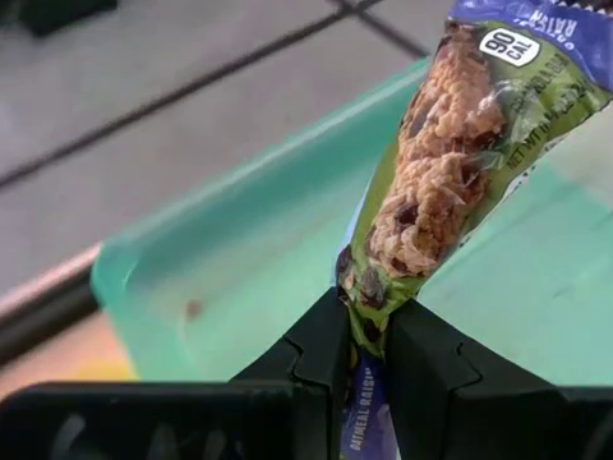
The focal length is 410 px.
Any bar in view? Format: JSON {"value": true}
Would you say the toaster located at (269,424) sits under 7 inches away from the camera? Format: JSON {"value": null}
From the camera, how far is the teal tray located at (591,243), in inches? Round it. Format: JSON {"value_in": 8}
